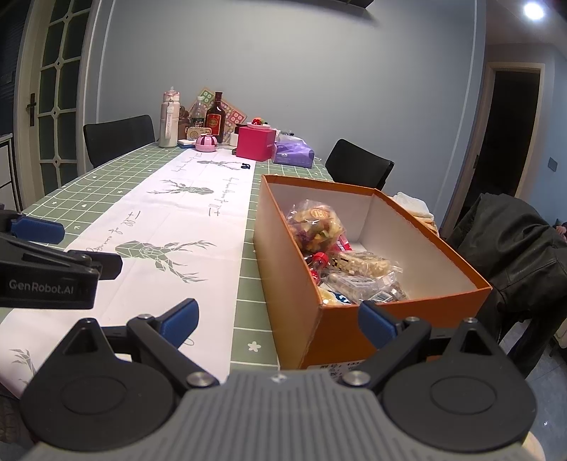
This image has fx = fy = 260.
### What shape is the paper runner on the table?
It is a long rectangular strip.

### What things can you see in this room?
There is a long table with a paper runner, an open box holding packaged items, some bottles, chairs, doors and part of a robot.

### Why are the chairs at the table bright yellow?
They aren't yellow; they're black.

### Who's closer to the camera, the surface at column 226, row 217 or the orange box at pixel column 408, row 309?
Going with the orange box at pixel column 408, row 309.

